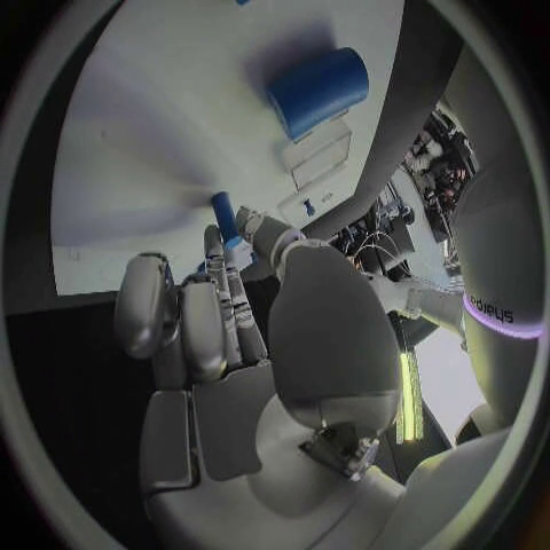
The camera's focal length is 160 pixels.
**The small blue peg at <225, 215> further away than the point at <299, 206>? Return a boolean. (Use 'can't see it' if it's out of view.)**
False

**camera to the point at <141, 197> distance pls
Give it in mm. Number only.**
85

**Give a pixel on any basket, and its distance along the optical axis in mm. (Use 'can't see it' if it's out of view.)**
can't see it

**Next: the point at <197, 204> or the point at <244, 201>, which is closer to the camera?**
point at <197, 204>

